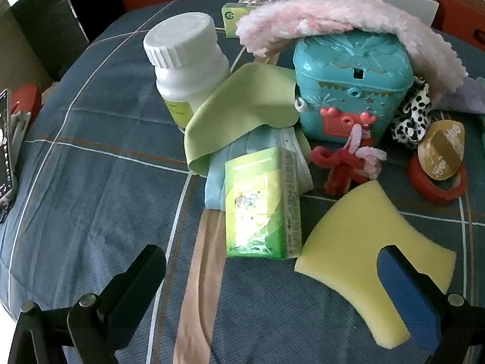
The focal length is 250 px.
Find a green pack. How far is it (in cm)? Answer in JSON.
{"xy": [261, 190], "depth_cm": 14.3}
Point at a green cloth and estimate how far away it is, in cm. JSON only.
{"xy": [256, 95], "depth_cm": 18.0}
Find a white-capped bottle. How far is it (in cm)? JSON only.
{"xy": [185, 53], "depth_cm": 13.3}
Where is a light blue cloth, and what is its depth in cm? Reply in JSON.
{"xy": [261, 137], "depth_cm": 18.3}
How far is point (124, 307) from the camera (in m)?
0.06
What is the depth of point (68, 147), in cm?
21.2
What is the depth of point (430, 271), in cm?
12.6
